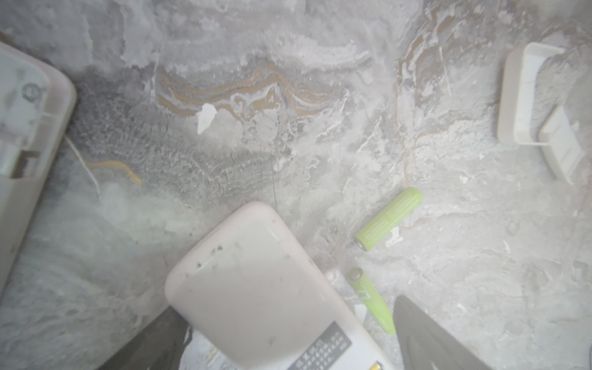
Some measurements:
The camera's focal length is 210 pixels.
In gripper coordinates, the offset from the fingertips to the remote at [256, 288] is 1.3cm to the left, 1.5cm up and 0.1cm back.
